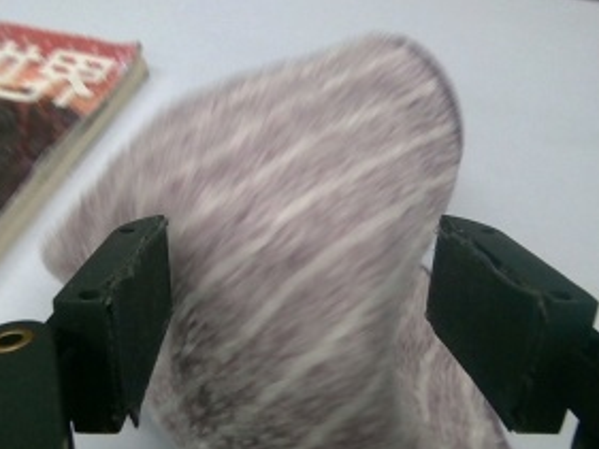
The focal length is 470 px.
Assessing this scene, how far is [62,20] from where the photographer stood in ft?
0.89

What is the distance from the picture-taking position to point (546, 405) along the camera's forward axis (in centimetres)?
6.9

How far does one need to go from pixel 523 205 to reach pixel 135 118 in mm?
190

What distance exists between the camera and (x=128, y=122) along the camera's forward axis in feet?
0.74

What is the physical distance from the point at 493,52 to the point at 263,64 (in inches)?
5.69

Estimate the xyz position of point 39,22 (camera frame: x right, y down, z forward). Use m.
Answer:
(-0.157, -0.122, 0.268)

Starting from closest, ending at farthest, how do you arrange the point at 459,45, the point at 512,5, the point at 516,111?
the point at 516,111 → the point at 459,45 → the point at 512,5

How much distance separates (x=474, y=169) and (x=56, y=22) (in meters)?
0.25

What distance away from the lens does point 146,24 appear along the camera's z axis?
27.8 cm

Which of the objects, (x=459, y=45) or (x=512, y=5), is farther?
(x=512, y=5)

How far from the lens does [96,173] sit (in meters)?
0.20

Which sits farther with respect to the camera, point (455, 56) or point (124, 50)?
point (455, 56)

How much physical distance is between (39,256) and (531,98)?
265mm

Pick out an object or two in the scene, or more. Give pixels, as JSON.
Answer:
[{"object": "sock", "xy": [314, 243]}]

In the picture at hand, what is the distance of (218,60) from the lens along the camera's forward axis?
263 mm

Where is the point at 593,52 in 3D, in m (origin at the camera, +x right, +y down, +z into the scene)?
(0.185, -0.109, 0.309)

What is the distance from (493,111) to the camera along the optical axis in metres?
0.26

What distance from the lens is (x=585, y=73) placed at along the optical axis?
29.2cm
